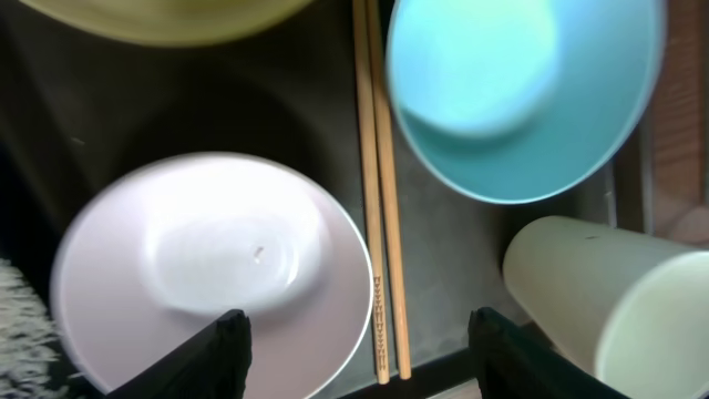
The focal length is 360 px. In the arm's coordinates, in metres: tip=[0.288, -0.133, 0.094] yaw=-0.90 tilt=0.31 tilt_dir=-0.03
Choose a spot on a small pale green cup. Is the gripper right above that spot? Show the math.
Small pale green cup: pixel (604, 299)
Where the gripper would land: (318, 227)
Gap right in the picture ≈ 0.108 m
Gap up in the picture ≈ -0.015 m
Picture right, in the arm's axes = (cos(yaw), sin(yaw)) = (cos(-0.90), sin(-0.90)) = (0.622, -0.783)
Picture up, in the arm's axes = (-sin(yaw), cos(yaw)) = (0.783, 0.622)
Move = gap right × picture right + gap up × picture up = 0.108 × (0.622, -0.783) + (-0.015) × (0.783, 0.622) = (0.055, -0.094) m
New position = tip + move = (0.288, -0.133) + (0.055, -0.094) = (0.343, -0.227) m
Length of the move = √(0.055² + (-0.094)²) = 0.109 m
Lined up (within 0.02 m)? 0.109 ≥ 0.02, so no
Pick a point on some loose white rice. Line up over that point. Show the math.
Loose white rice: pixel (13, 321)
Where the gripper would land: (318, 227)
Gap right in the picture ≈ -0.147 m
Gap up in the picture ≈ -0.044 m
Picture right, in the arm's axes = (cos(yaw), sin(yaw)) = (cos(-0.90), sin(-0.90)) = (0.622, -0.783)
Picture up, in the arm's axes = (-sin(yaw), cos(yaw)) = (0.783, 0.622)
Move = gap right × picture right + gap up × picture up = -0.147 × (0.622, -0.783) + (-0.044) × (0.783, 0.622) = (-0.126, 0.088) m
New position = tip + move = (0.288, -0.133) + (-0.126, 0.088) = (0.162, -0.045) m
Length of the move = √((-0.126)² + 0.088²) = 0.154 m
Already lined up (within 0.02 m)? 0.154 ≥ 0.02, so no
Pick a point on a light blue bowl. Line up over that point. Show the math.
Light blue bowl: pixel (521, 100)
Where the gripper would land: (318, 227)
Gap right in the picture ≈ 0.111 m
Gap up in the picture ≈ 0.065 m
Picture right, in the arm's axes = (cos(yaw), sin(yaw)) = (cos(-0.90), sin(-0.90)) = (0.622, -0.783)
Picture up, in the arm's axes = (-sin(yaw), cos(yaw)) = (0.783, 0.622)
Move = gap right × picture right + gap up × picture up = 0.111 × (0.622, -0.783) + 0.065 × (0.783, 0.622) = (0.120, -0.046) m
New position = tip + move = (0.288, -0.133) + (0.120, -0.046) = (0.408, -0.179) m
Length of the move = √(0.120² + (-0.046)²) = 0.129 m
Already lined up (within 0.02 m)? 0.129 ≥ 0.02, so no
